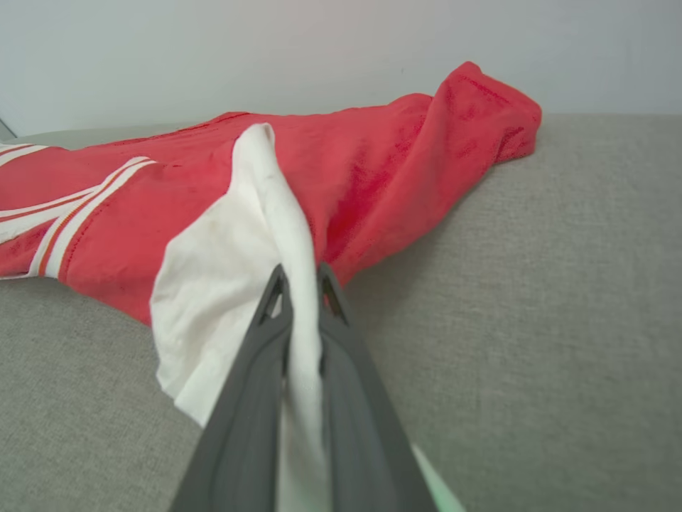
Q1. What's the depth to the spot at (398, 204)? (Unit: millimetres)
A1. 188mm

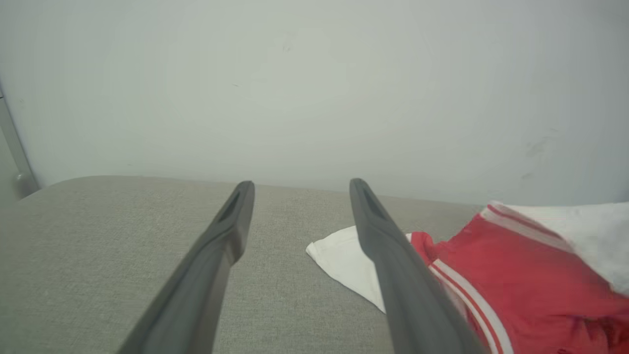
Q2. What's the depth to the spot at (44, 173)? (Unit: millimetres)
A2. 618mm

